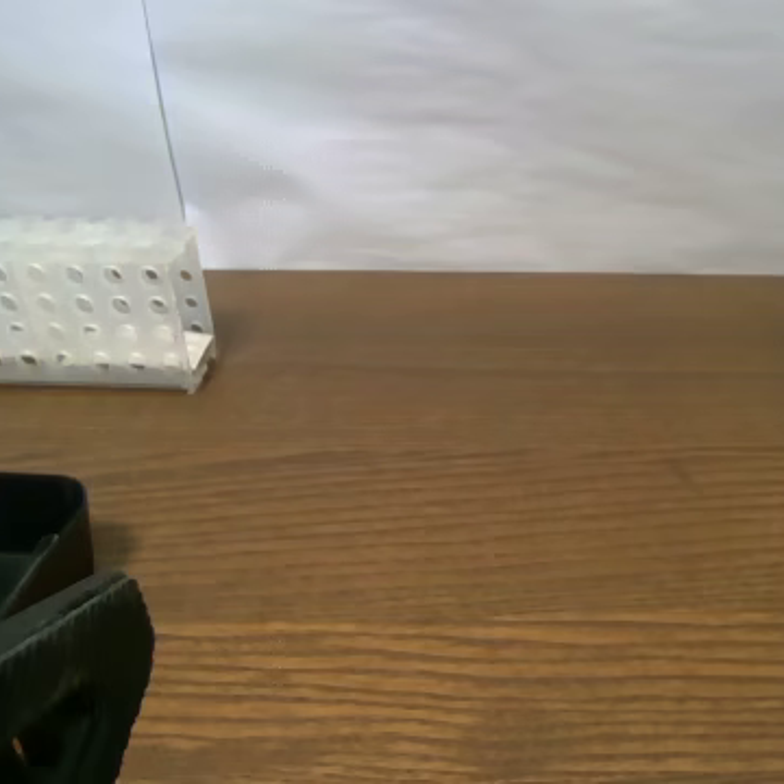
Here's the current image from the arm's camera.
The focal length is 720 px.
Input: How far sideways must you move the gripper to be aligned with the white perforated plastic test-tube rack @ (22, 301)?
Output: Roughly 28.8 cm left for the white perforated plastic test-tube rack @ (22, 301).
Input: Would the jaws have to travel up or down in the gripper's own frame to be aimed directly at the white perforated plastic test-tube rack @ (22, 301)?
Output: In the gripper's frame, pointing straight at the white perforated plastic test-tube rack @ (22, 301) requires the gripper to move down.
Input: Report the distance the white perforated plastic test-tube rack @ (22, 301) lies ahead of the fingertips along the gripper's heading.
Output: 32.5 cm or so.
